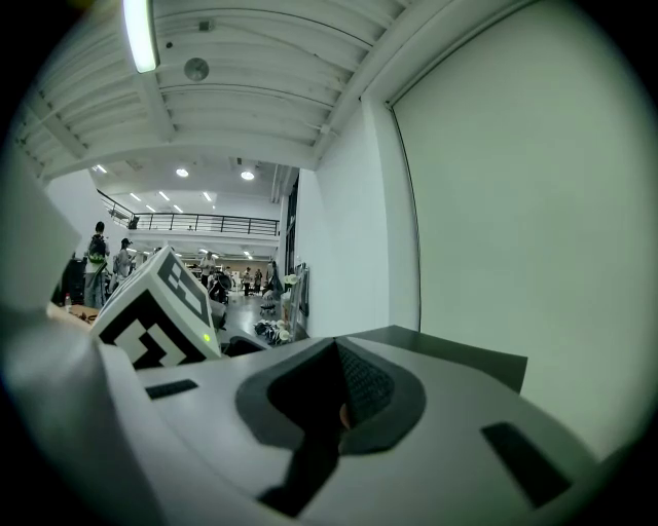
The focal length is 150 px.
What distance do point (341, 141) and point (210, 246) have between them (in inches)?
317.26

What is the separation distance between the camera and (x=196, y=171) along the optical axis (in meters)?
5.217

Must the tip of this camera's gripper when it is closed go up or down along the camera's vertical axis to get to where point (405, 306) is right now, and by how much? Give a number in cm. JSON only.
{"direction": "down", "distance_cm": 18.1}

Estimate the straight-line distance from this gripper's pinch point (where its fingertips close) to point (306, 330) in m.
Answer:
2.219

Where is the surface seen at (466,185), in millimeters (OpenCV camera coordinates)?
(605, -340, 524)

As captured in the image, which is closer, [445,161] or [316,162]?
[445,161]

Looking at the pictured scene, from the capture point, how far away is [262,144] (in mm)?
1512

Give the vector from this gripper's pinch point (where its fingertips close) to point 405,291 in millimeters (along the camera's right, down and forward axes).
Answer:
(388, 102, 637)

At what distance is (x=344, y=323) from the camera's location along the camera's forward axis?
112.8 centimetres

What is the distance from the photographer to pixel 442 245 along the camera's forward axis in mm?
658

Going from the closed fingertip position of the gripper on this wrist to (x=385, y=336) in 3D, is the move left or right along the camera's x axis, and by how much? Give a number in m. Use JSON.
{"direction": "right", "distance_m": 0.157}

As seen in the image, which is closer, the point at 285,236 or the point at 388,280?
the point at 388,280

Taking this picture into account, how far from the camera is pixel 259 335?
2.167m

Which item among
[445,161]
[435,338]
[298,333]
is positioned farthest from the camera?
[298,333]

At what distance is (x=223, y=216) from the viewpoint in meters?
6.433

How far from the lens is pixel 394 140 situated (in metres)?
0.859

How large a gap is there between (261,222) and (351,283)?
7463 millimetres

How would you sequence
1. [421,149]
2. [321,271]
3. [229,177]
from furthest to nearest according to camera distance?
[229,177]
[321,271]
[421,149]

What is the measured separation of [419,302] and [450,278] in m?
0.219

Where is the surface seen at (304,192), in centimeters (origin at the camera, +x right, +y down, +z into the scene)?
(-45.1, -117.0, 250.2)

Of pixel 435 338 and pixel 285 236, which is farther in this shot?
pixel 285 236

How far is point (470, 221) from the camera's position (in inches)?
20.71

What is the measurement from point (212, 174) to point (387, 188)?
8434 millimetres

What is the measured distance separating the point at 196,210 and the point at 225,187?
1.845 m

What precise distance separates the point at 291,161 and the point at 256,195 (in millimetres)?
6258

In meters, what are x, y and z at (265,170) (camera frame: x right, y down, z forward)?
(-2.931, -4.086, 6.073)

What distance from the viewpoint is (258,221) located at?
718.8 centimetres
